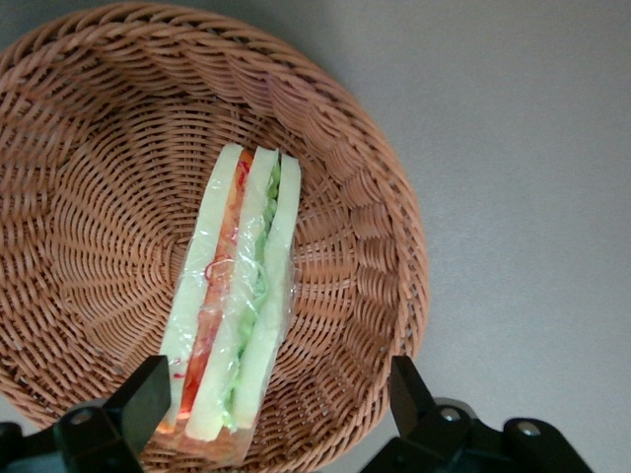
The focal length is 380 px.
Who is nearer to the camera, the round reddish-brown wicker basket at pixel (99, 148) or the sandwich at pixel (236, 297)? Answer: Pretty sure it's the sandwich.
The spot at (534, 288) to the sandwich at pixel (236, 297), how far? In millimetres, please. Answer: ~200 mm
The spot at (174, 364): less than 80 mm from camera? (Y/N) Answer: N
What's the z-distance of the spot at (432, 160) from the camera? In millimetres, please. Answer: Depth: 240 mm.
